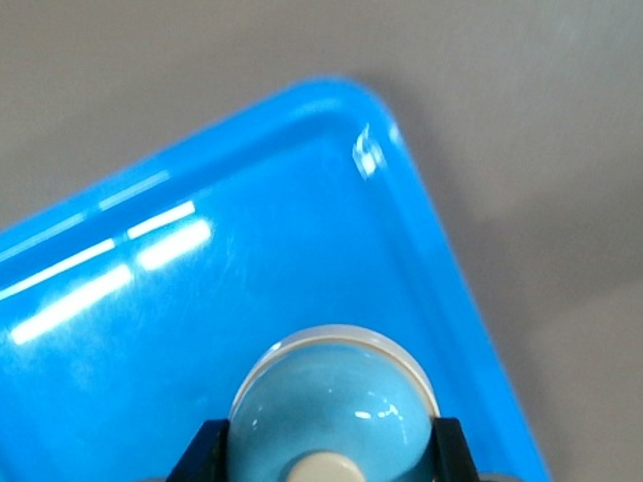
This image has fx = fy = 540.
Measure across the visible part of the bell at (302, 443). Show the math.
Real span ≈ 5.3 cm
Edge pixels: (228, 439), (431, 452)
Span in the image = √((431 − 228)² + (452 − 439)²) = 203 px
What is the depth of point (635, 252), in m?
0.282
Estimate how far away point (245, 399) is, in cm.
14.3
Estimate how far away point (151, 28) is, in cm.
28.2
